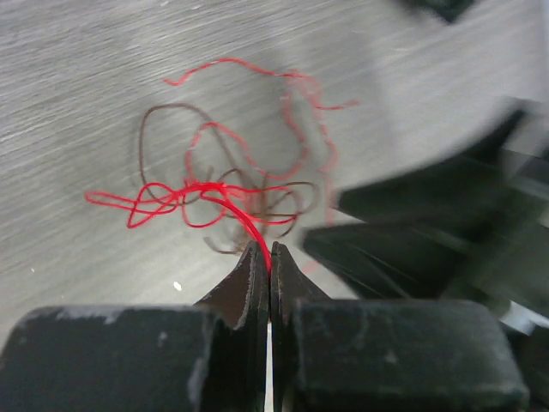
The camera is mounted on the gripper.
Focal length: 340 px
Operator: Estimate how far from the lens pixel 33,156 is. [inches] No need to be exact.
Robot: 8 inches
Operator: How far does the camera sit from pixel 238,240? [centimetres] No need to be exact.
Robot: 28 centimetres
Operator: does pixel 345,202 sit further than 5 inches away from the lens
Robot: Yep
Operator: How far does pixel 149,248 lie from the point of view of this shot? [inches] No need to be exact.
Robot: 10 inches
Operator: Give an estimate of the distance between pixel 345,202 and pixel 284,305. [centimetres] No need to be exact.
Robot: 16 centimetres
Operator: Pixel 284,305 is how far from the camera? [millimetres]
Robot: 79 millimetres
